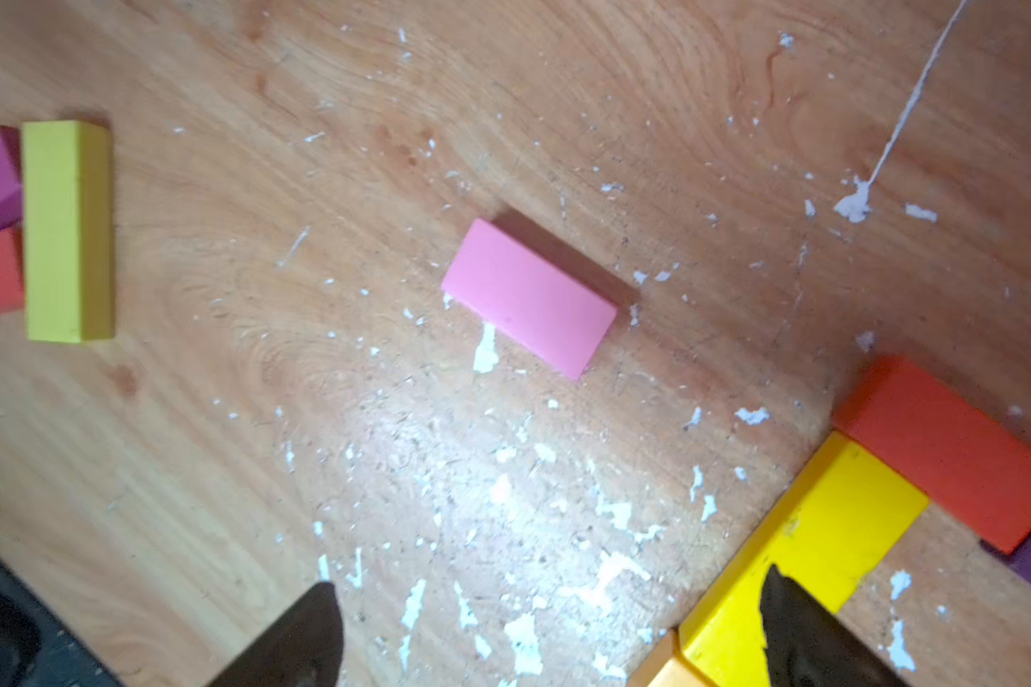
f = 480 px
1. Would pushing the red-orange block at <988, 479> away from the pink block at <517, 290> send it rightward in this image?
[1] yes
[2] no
1
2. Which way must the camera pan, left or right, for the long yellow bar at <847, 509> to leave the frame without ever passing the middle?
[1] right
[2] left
2
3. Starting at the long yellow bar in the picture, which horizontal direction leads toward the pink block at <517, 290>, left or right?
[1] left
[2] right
1
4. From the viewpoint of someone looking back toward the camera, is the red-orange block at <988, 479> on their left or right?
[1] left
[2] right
1
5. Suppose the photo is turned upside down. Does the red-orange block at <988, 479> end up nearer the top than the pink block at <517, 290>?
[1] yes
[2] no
1
